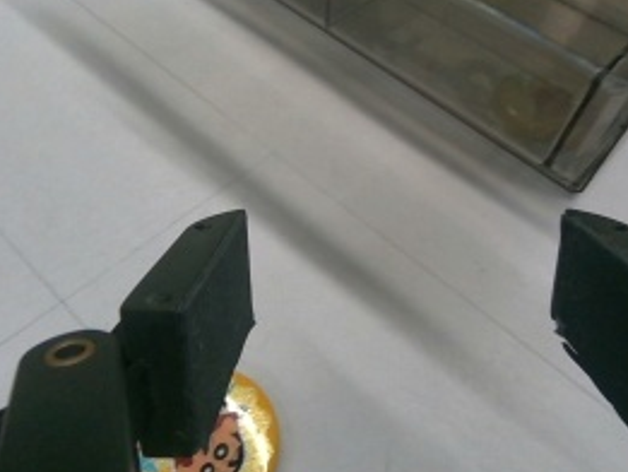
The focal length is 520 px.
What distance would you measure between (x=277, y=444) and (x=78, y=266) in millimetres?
90

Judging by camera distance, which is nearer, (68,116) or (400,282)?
(400,282)

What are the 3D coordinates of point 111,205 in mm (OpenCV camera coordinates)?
(-72, -11, 195)

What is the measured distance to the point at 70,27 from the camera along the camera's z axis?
0.251 m

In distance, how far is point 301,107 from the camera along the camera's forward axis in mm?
227

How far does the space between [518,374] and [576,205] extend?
79 mm

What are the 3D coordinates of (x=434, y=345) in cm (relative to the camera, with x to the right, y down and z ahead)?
(3.9, 3.5, 16.8)

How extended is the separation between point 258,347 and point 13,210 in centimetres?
10.2

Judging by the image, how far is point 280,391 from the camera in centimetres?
15.9

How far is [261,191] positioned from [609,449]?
14.4 centimetres

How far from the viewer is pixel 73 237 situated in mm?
187

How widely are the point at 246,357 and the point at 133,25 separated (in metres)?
0.177

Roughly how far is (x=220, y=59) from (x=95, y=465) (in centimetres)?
21.8

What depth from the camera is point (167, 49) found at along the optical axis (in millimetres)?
245

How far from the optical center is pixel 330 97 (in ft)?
0.757

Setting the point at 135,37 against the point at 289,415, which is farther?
the point at 135,37

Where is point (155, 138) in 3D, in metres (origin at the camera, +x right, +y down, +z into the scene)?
(-0.063, -0.039, 0.214)

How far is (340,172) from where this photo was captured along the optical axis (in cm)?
20.7

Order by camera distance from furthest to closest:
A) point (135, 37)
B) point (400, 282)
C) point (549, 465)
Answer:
point (135, 37)
point (400, 282)
point (549, 465)

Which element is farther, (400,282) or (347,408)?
(400,282)

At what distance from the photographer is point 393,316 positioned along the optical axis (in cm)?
17.4

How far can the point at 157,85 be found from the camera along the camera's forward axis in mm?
231

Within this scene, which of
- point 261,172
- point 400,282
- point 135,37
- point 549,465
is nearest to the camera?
point 549,465
